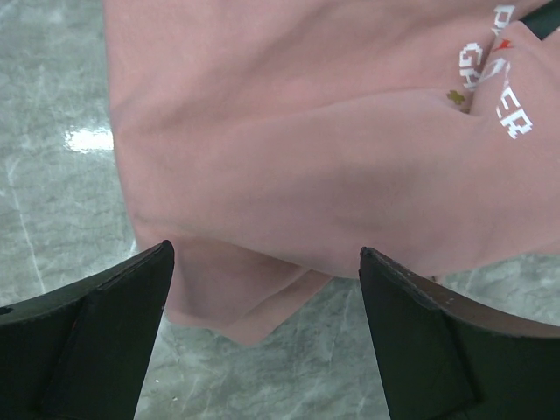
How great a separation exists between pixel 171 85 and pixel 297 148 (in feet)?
0.22

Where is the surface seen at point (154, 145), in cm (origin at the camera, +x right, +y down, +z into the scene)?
(-6.1, -3.3, 16.8)

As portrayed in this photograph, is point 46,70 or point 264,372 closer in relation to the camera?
point 46,70

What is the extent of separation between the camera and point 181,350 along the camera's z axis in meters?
0.20

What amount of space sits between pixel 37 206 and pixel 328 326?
0.18 meters

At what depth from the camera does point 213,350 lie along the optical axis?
0.21 m

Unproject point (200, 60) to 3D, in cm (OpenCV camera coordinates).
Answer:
(-3.7, -7.2, 16.2)

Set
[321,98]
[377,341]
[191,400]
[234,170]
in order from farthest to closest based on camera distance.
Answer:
[191,400] > [321,98] > [234,170] > [377,341]

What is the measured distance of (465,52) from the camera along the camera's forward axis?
0.20m

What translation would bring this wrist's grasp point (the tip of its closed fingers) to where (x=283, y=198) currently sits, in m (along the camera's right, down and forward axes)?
(0.008, -0.025, 0.020)

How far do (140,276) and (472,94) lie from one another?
0.20 metres

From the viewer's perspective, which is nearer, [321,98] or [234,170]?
[234,170]

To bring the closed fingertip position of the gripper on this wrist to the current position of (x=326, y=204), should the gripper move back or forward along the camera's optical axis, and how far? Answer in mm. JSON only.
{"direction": "forward", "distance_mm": 22}

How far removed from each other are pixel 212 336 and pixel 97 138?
13.1cm

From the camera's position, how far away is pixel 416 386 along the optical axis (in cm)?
8.8

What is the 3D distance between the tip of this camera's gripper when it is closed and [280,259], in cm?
2.9

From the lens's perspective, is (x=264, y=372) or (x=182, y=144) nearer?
(x=182, y=144)

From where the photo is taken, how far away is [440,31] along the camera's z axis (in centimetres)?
19.9

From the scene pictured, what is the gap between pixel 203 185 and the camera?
0.17m

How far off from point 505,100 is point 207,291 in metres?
0.19

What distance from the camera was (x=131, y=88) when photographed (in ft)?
0.55

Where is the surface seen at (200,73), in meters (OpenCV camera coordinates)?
(-0.037, -0.066, 0.163)

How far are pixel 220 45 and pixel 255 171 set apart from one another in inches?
2.42

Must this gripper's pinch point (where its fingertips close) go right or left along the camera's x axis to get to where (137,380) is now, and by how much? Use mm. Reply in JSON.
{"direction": "left", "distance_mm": 42}

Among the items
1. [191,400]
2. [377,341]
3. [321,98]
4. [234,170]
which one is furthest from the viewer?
[191,400]

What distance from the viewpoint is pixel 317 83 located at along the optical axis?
187 millimetres

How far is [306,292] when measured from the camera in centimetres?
20.0
